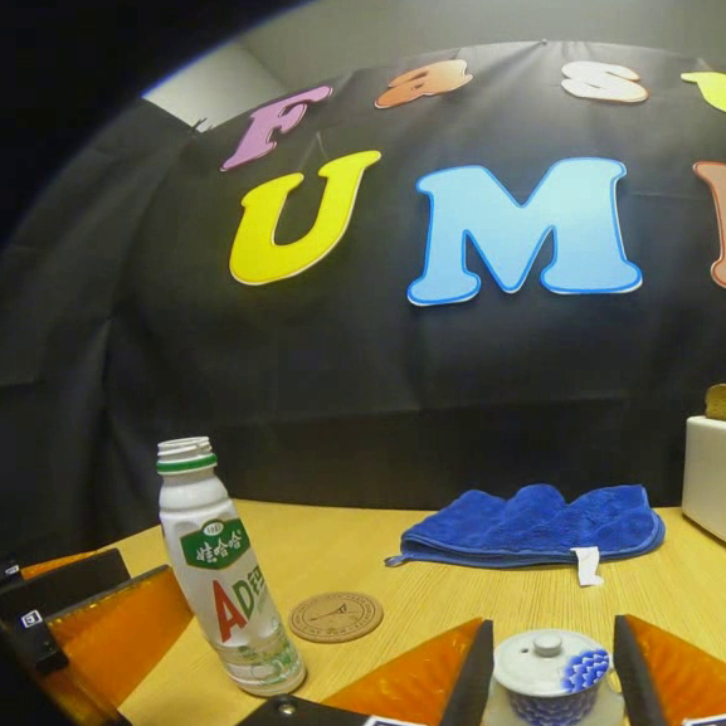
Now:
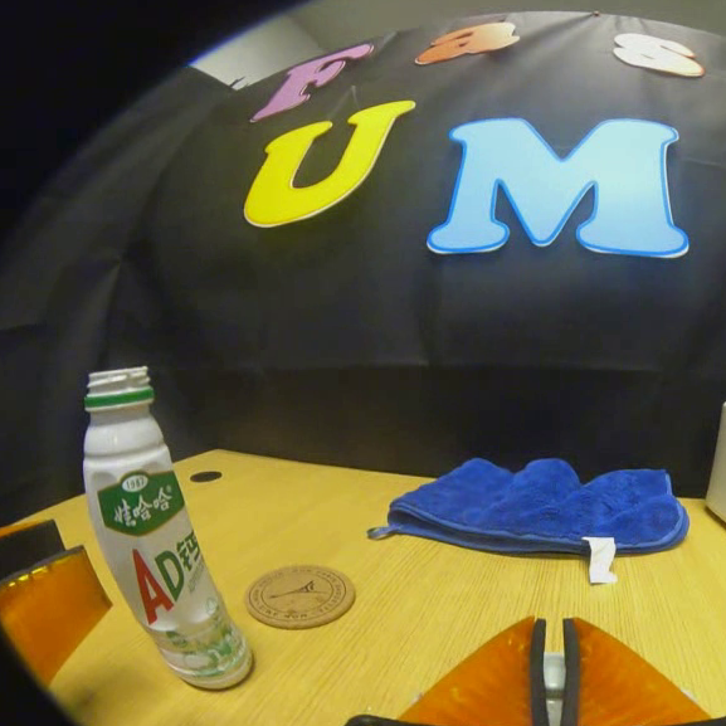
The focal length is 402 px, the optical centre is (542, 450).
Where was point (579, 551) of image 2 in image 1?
[568, 561]
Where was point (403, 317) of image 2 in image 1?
[392, 367]
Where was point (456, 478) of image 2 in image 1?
[456, 509]
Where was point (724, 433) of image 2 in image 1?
[689, 446]
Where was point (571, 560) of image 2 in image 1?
[563, 569]
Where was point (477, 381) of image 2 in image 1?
[465, 420]
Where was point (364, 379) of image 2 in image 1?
[362, 425]
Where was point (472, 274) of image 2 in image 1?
[451, 323]
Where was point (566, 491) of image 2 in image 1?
[554, 511]
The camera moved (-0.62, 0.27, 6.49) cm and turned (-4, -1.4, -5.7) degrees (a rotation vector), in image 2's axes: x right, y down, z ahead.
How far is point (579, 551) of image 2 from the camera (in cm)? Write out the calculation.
Match in image 1: (568, 561)
Lens distortion: too large to triangulate
Estimated depth ≈ 35.6 cm
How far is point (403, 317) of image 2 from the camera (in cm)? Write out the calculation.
Match in image 1: (392, 367)
Lens distortion: too large to triangulate
Estimated depth ≈ 53.0 cm
